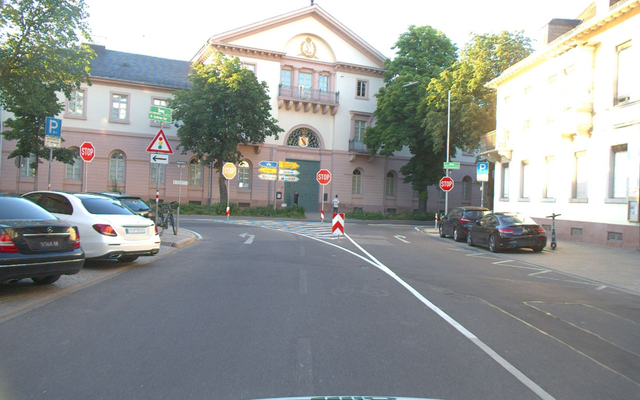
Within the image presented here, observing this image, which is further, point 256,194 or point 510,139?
point 256,194

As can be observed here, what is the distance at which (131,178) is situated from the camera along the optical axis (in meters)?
42.5

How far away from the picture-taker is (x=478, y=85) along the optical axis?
115 ft

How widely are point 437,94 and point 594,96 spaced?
50.6ft

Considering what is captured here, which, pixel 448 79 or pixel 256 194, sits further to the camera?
pixel 256 194

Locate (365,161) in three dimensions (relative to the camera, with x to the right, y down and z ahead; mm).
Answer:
(3768, -3161, 50696)

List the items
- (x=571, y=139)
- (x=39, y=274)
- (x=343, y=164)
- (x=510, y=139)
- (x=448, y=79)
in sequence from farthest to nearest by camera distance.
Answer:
(x=343, y=164)
(x=448, y=79)
(x=510, y=139)
(x=571, y=139)
(x=39, y=274)

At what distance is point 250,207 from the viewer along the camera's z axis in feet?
137

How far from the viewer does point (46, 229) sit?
7.73 meters

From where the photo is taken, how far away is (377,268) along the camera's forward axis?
1256 centimetres

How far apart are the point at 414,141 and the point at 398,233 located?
17.4m

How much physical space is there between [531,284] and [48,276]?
8916 millimetres

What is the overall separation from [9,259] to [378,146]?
3972cm

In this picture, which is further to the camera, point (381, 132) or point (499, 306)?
point (381, 132)

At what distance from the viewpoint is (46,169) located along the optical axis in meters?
40.0

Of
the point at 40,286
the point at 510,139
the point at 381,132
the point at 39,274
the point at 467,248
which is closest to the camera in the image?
the point at 39,274

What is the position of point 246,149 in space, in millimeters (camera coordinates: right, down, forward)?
(-6726, -3808, 45860)

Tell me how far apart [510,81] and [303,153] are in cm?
2240

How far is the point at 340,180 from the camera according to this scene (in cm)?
4960

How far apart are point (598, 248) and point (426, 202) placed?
28065 mm

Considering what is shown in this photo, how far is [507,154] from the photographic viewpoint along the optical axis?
29727 millimetres

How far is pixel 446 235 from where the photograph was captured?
2706 centimetres

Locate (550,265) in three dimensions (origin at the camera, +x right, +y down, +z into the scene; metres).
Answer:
(6.24, 1.82, 14.92)
